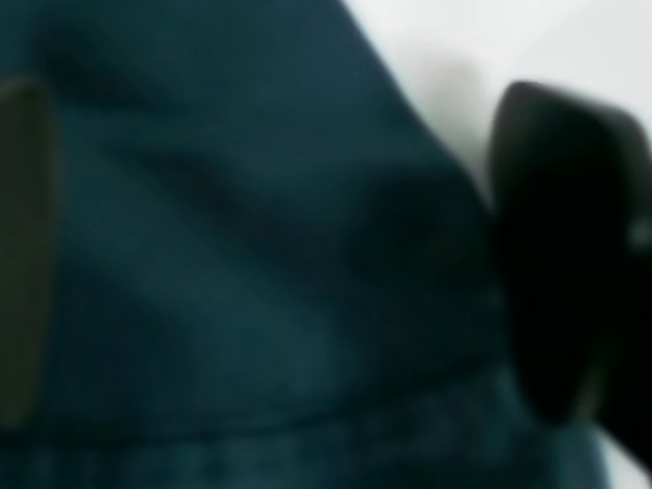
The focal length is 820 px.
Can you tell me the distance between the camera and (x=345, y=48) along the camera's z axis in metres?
0.14

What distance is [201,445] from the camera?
14.1cm

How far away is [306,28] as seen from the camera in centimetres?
13.6

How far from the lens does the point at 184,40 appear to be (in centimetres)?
13.5

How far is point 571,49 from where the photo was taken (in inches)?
5.38

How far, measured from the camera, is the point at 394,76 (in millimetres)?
137

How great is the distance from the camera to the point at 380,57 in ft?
0.45

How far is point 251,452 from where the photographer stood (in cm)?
14.1

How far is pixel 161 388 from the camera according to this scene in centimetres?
13.9
